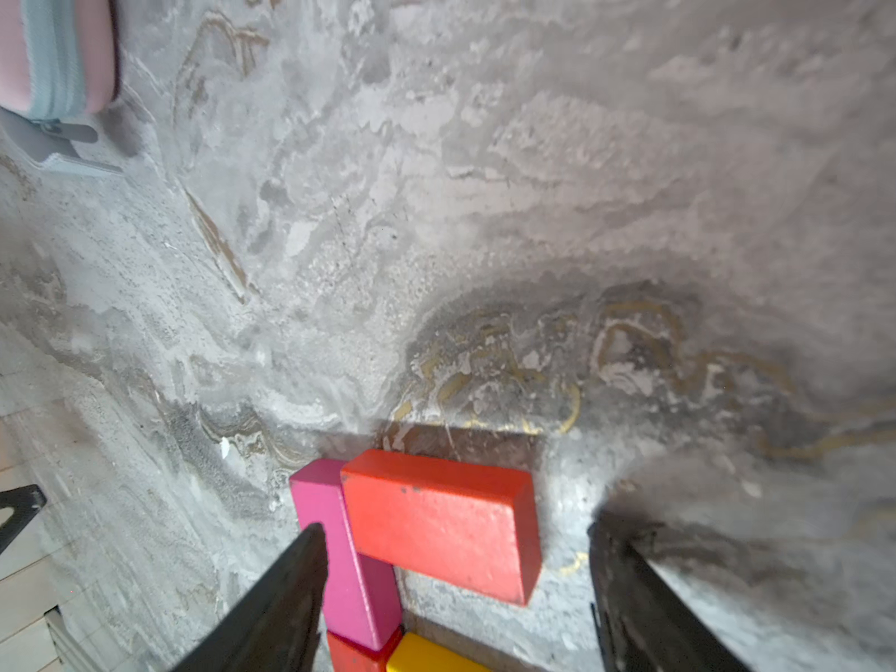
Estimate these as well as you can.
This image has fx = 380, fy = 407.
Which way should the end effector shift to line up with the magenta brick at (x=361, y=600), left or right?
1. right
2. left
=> 2.
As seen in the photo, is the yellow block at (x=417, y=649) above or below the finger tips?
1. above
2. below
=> 2.
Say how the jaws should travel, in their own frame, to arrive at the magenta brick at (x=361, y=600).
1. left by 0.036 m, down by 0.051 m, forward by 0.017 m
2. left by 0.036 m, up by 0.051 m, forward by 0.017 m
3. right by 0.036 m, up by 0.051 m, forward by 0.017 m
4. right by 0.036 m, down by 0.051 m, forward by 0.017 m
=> 1.
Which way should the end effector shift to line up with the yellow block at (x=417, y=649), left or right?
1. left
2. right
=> 1.
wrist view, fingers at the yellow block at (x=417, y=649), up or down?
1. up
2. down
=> 2.
